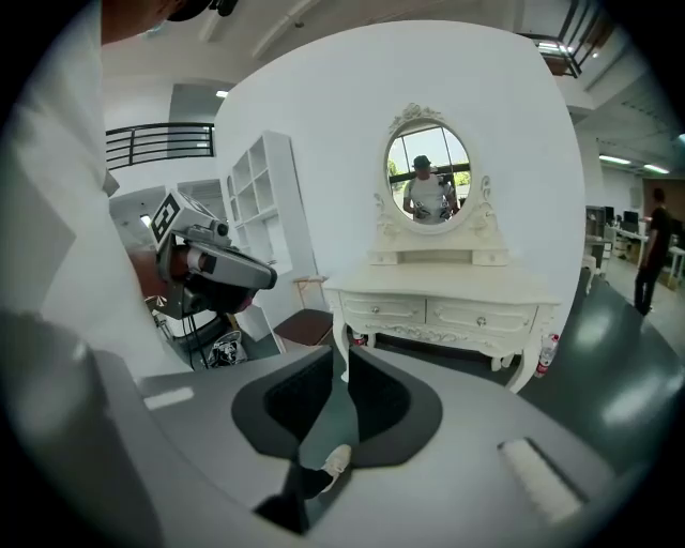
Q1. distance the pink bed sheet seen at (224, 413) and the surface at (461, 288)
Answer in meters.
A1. not in view

Q2. Find the real distance, not the image one, between the drawers seen at (434, 313) and the surface at (475, 335). Answer in meters.
A2. 0.175

Q3. Depth-wise, the surface at (250, 211) or the surface at (313, 145): which comes first?
A3. surface at (313, 145)

